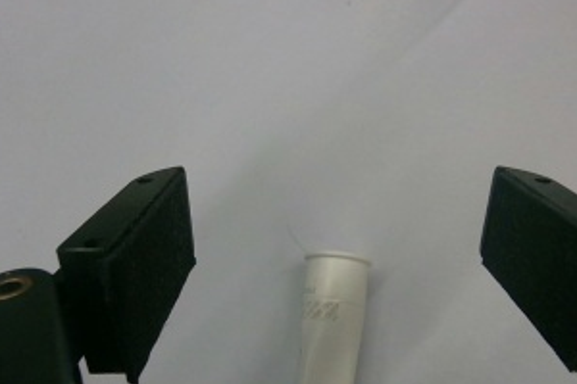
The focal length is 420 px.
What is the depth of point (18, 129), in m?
0.225
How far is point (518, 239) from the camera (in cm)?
9.5
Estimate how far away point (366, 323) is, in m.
0.173
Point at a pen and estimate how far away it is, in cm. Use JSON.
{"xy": [331, 346], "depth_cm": 15.1}
